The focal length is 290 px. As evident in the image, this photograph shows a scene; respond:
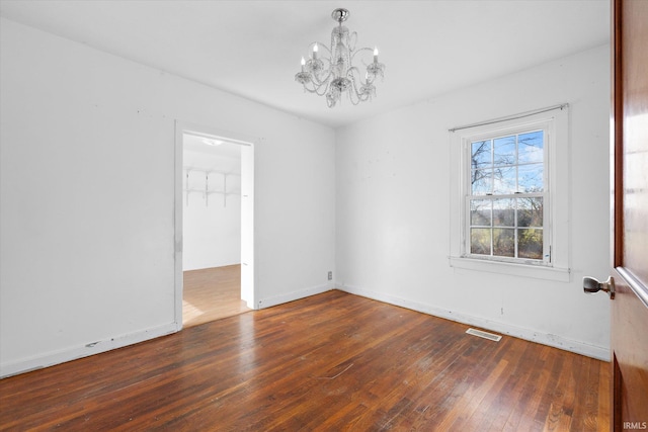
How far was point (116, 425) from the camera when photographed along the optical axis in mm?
1718

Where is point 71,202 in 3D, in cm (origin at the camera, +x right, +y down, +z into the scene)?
(-219, -11, 251)

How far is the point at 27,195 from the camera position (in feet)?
7.59

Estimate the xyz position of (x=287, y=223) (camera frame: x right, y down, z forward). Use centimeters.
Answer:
(-54, 10, 423)

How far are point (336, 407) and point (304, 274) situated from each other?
2598 millimetres

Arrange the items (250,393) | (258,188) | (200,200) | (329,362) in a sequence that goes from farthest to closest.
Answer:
(200,200), (258,188), (329,362), (250,393)

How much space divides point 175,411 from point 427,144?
143 inches

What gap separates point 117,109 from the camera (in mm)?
2748

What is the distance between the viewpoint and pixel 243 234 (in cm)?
405

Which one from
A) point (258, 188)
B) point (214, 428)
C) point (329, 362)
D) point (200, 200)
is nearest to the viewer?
point (214, 428)

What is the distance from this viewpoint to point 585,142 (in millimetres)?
2588

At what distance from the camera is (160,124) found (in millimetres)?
3018

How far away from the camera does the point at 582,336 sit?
102 inches

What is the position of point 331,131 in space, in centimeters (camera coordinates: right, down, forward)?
(13, -143, 484)

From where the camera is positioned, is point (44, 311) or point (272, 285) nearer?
point (44, 311)

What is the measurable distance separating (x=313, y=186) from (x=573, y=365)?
356cm

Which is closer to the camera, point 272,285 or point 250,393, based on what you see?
point 250,393

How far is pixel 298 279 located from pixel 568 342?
10.3 ft

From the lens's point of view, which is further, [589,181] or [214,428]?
[589,181]

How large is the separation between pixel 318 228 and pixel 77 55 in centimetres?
337

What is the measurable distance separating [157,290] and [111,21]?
2.41m

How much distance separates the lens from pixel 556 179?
9.04 feet

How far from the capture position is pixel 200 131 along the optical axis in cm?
330
